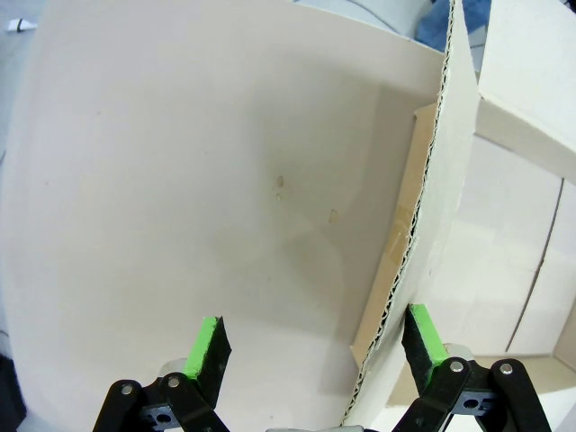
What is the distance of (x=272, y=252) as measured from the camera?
304 mm

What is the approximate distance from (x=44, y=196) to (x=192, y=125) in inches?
7.24

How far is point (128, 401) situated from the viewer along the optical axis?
8.3 centimetres

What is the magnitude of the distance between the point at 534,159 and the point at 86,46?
49.8cm

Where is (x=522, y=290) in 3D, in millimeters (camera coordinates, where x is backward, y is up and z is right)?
(-333, -88, 297)

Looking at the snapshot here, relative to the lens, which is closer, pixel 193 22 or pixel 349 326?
pixel 193 22

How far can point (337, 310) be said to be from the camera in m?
0.32

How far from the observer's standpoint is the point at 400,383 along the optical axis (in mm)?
264

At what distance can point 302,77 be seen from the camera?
277 mm

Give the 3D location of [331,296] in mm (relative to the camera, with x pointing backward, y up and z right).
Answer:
(-316, -75, 43)

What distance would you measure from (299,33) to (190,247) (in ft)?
0.74

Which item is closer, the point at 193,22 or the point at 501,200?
the point at 193,22

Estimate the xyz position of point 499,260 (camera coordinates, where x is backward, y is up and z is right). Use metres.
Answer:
(-0.322, -0.046, 0.246)

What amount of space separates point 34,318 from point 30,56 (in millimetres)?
312

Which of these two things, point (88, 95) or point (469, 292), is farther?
point (469, 292)

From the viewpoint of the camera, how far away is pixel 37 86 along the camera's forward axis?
25.8cm

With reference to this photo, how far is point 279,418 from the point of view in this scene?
344 mm

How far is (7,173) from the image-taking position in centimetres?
27.2

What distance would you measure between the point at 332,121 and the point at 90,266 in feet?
0.93

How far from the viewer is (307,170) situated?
29.2 cm

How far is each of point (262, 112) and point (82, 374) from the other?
37.6 cm
